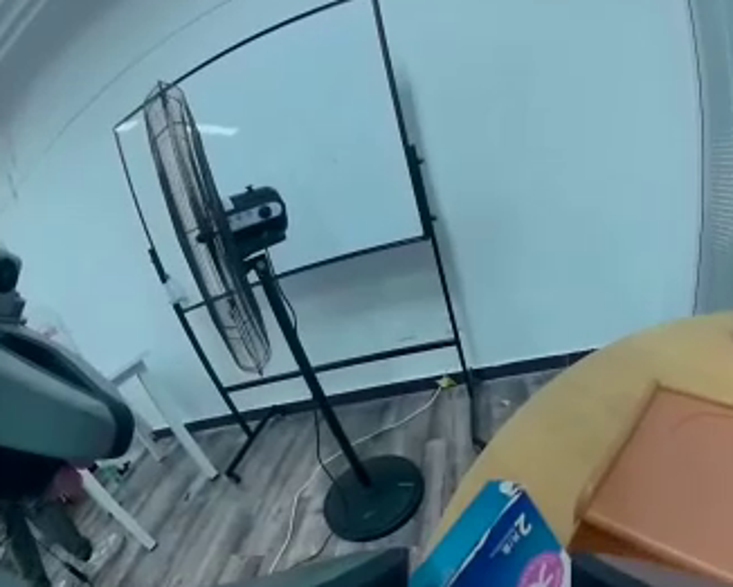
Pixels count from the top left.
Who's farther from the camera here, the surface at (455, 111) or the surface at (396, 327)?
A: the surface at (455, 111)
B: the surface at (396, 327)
B
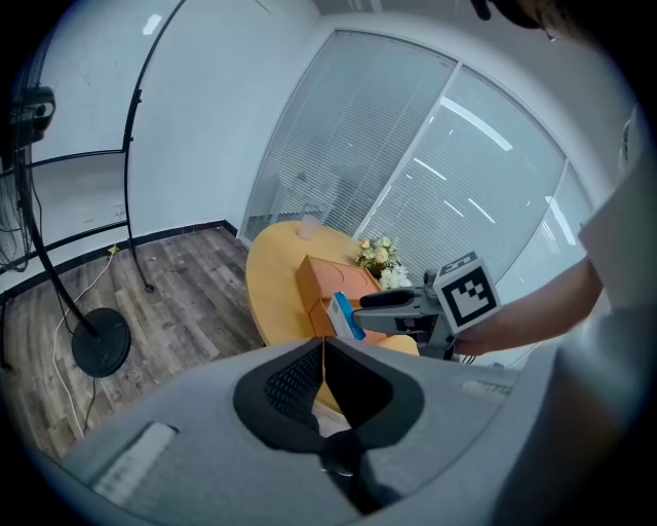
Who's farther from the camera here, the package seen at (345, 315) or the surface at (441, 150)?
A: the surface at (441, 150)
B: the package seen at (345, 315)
A
